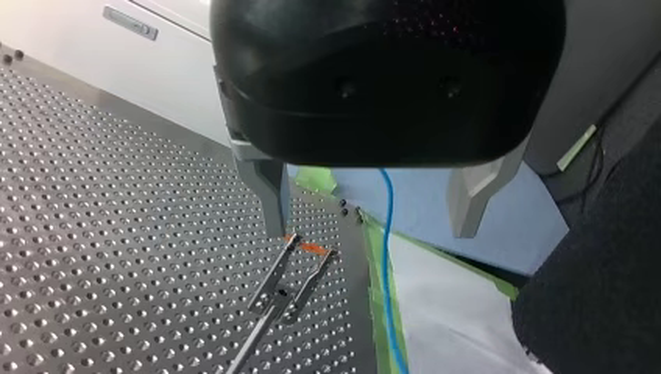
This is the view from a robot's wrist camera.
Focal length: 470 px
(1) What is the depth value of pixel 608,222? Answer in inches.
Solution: 28.4
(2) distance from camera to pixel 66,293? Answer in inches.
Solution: 14.4
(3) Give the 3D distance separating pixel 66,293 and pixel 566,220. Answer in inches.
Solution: 41.5
